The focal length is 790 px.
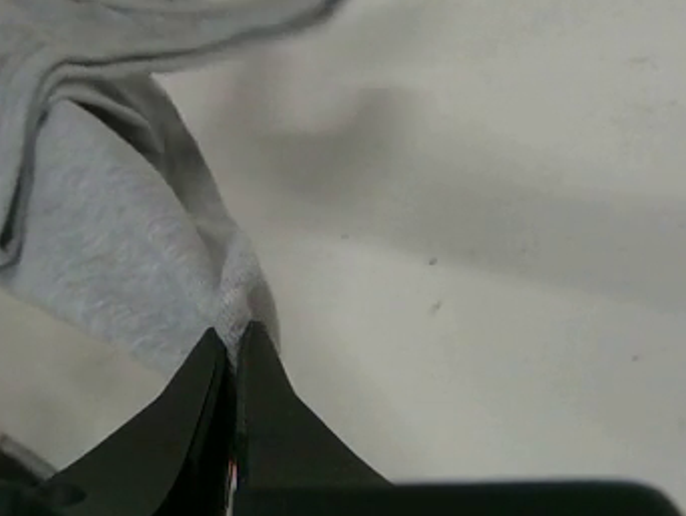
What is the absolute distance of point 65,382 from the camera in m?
0.636

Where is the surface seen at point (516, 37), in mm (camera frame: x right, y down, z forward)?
(99, -128, 464)

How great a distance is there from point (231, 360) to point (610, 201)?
1.001 feet

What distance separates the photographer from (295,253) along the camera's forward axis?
51.6 cm

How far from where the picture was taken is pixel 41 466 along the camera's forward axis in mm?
615

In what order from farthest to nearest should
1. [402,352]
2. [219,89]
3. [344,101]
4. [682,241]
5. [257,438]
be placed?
[219,89], [344,101], [402,352], [682,241], [257,438]

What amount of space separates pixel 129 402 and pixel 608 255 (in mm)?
356

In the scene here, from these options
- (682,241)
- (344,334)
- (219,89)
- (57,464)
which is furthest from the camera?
(219,89)

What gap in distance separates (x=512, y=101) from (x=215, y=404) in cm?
37.5

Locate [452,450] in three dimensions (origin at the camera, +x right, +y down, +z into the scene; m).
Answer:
(0.053, 0.094, 0.397)

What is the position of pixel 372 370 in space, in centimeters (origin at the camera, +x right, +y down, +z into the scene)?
(1.5, 6.2, 44.4)

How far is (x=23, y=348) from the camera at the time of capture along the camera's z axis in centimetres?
70.1

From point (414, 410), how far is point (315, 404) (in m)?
0.068

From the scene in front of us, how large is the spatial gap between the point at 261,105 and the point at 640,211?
1.022 feet

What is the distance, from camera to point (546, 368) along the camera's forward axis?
381mm

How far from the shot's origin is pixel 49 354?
2.195 feet

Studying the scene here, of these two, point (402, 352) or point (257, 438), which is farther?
point (402, 352)

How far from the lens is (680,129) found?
381 millimetres

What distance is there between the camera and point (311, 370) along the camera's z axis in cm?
47.2

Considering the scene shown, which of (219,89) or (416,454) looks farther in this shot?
(219,89)

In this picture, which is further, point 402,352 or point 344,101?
point 344,101

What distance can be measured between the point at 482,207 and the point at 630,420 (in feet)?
0.452

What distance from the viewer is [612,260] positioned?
38.0 cm
